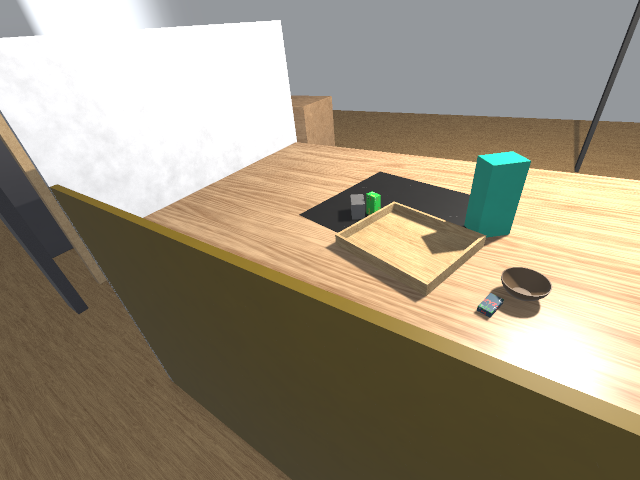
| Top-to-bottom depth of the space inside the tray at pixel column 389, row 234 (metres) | 0.03 |
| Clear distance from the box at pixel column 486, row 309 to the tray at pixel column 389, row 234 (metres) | 0.09 |
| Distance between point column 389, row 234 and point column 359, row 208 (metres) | 0.13 |
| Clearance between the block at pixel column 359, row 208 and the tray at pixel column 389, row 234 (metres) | 0.04 |
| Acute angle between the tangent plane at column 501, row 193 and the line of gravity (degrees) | 0 |
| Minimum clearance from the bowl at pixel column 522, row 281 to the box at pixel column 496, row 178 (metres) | 0.16 |
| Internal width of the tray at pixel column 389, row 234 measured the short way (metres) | 0.23 |
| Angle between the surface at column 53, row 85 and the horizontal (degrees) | 90 |
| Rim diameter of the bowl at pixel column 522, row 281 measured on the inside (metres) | 0.08 |
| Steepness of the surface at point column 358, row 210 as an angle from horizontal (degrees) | 90 |
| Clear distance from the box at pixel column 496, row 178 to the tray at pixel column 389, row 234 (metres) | 0.02 |
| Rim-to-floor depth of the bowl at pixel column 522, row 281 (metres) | 0.04 |
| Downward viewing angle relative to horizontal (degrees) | 34 |
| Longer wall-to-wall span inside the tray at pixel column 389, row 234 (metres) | 0.27 |
